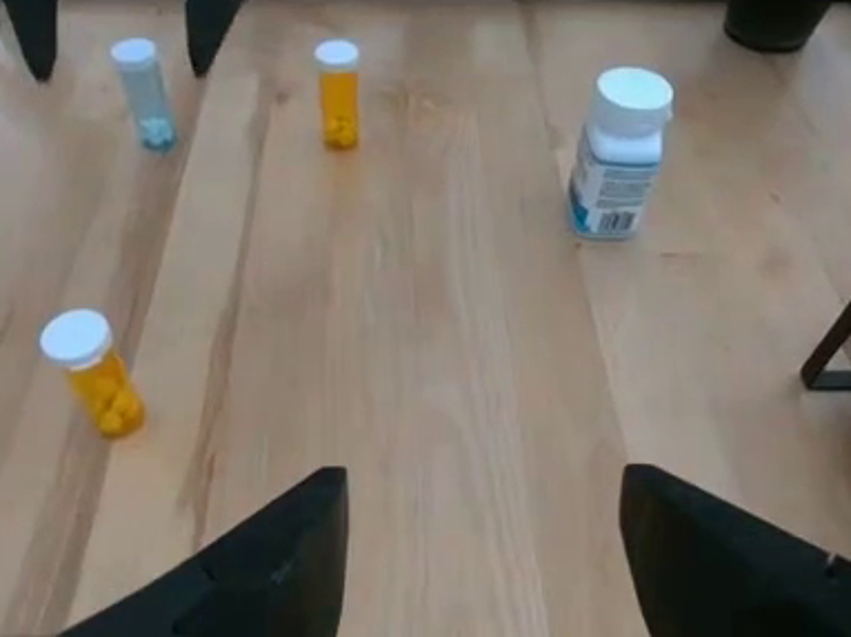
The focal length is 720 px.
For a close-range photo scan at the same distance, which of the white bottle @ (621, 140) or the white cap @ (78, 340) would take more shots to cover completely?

The white bottle

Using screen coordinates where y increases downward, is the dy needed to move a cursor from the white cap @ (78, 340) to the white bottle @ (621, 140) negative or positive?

Negative

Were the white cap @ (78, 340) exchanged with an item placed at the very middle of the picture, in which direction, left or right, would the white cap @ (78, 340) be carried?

Right

